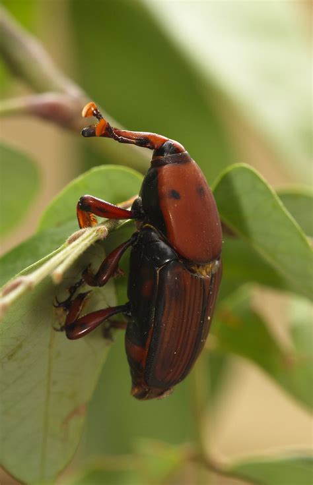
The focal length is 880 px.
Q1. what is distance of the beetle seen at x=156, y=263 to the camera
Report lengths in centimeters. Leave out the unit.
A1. 9.4

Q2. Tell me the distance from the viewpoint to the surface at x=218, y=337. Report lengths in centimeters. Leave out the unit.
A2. 13.2

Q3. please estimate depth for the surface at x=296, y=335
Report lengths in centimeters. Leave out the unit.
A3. 13.2

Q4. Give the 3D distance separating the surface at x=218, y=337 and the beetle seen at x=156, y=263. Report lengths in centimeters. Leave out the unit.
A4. 4.1

